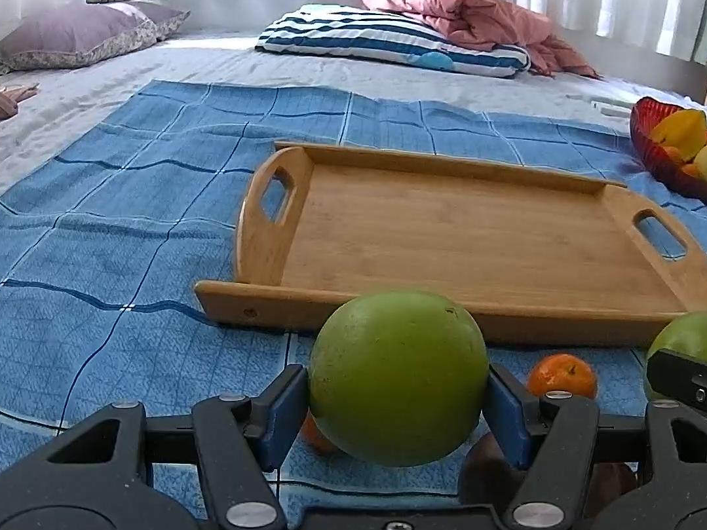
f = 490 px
Which one is deeper in the image, the blue checked cloth or the green fruit?
The blue checked cloth.
the green fruit, width
I need it in mm. No need to be exact.
50 millimetres.
Estimate the distance that separates the blue checked cloth located at column 40, row 268 and the green fruit located at column 399, row 376. I need it in mm. No need to be exact.
291 millimetres.
